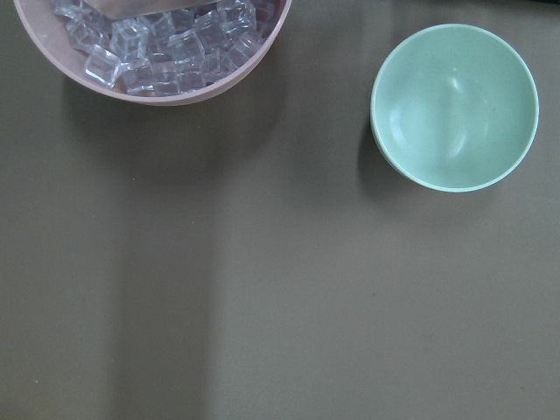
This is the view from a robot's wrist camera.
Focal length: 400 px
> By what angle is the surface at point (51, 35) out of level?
Around 76 deg
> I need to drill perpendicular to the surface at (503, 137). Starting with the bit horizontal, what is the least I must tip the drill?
Around 25 deg
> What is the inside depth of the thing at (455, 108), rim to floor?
Around 5.1 cm
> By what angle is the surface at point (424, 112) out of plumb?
Around 87 deg
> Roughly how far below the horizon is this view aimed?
Around 88 deg
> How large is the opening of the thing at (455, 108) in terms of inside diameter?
Around 12.8 cm
